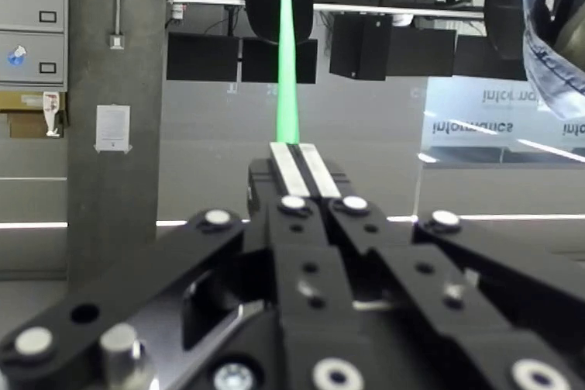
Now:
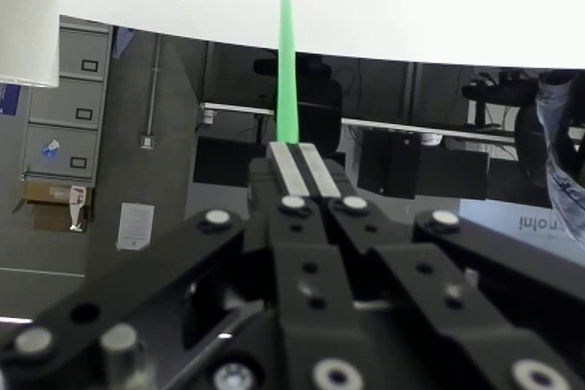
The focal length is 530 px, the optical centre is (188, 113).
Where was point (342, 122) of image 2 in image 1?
[313, 8]
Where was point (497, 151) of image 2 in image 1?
[465, 28]
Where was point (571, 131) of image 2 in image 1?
[546, 0]
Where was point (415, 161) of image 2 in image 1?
[386, 43]
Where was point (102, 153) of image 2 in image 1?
[71, 56]
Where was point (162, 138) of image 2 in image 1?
[132, 37]
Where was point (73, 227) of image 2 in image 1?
[50, 133]
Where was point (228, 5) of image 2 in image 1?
out of view
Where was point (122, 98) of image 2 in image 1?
out of view
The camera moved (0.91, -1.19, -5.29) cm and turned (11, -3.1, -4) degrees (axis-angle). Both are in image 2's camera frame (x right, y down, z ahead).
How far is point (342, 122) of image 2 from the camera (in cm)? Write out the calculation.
Match in image 1: (313, 8)
Lens distortion: small
Corrected for the turn = (313, 8) rotated by (-11, 3.1, 4) degrees = (345, 120)
Disparity in x = 345 - 342 = 3 px, too small to triangulate
Estimated depth ≈ 324.3 cm
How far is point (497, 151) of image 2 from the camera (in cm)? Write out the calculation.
Match in image 1: (465, 28)
Lens distortion: small
Corrected for the turn = (465, 28) rotated by (-11, 3.1, 4) degrees = (502, 150)
Disparity in x = 502 - 497 = 5 px, too small to triangulate
Estimated depth ≈ 397.0 cm
